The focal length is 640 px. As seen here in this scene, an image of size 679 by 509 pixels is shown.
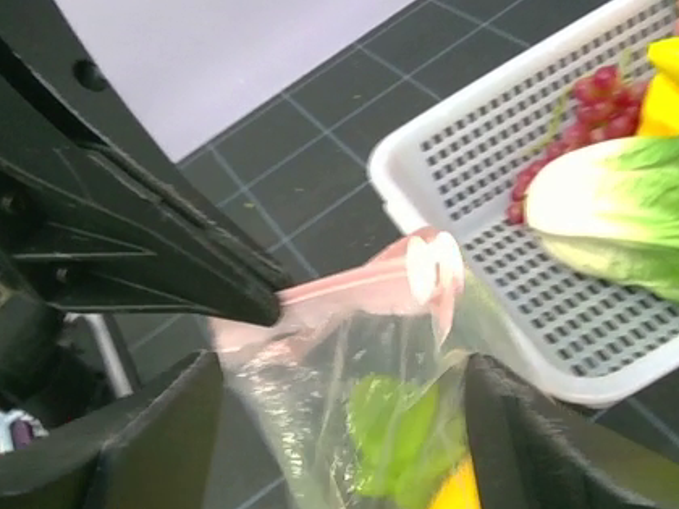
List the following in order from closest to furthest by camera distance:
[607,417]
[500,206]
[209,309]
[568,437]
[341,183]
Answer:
1. [568,437]
2. [209,309]
3. [607,417]
4. [500,206]
5. [341,183]

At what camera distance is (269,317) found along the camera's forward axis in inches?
7.12

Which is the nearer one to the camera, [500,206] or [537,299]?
[537,299]

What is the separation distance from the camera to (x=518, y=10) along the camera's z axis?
2.313ft

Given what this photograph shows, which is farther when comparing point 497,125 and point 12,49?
point 497,125

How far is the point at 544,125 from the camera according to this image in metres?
0.507

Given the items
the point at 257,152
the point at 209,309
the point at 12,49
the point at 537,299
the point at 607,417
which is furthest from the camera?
the point at 257,152

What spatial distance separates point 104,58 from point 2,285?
0.559 meters

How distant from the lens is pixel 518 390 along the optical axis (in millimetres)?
114

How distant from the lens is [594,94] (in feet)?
1.575

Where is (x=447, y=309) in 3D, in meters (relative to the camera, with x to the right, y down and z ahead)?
(0.026, 0.013, 0.151)

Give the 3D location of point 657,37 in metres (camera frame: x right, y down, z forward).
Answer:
(0.249, -0.170, 0.499)

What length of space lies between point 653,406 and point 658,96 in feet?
0.693

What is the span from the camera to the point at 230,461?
1.557ft

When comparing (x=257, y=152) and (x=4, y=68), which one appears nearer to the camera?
(x=4, y=68)

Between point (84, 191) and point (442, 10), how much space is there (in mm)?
677

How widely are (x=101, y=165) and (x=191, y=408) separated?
0.275 feet

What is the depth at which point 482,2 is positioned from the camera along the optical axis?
2.428ft

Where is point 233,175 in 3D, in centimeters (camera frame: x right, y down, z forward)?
(-11.5, -8.5, 69.9)

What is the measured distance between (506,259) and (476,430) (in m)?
0.387

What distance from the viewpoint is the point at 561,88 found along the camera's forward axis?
496 millimetres

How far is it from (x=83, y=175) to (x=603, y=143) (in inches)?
14.85

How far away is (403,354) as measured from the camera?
0.171 m
